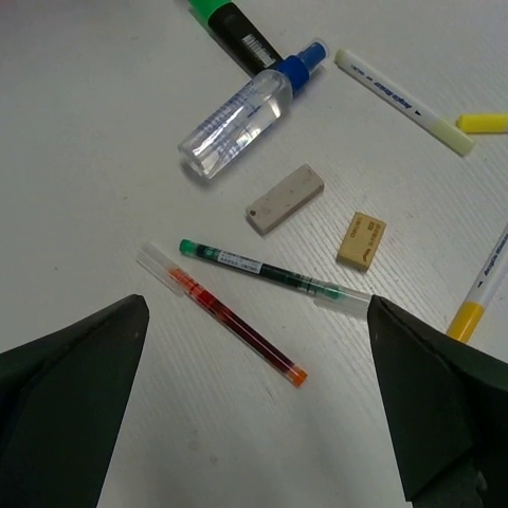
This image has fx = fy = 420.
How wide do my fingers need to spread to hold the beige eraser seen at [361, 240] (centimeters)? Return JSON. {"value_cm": 2.2}
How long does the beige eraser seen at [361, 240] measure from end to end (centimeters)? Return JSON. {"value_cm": 3.6}
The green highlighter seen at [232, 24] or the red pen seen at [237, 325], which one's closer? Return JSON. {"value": "red pen"}
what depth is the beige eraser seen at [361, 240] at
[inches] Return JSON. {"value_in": 10.5}
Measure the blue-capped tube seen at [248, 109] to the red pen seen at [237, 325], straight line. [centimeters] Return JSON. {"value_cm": 14.8}
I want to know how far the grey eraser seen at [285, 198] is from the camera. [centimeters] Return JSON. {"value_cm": 28.3}
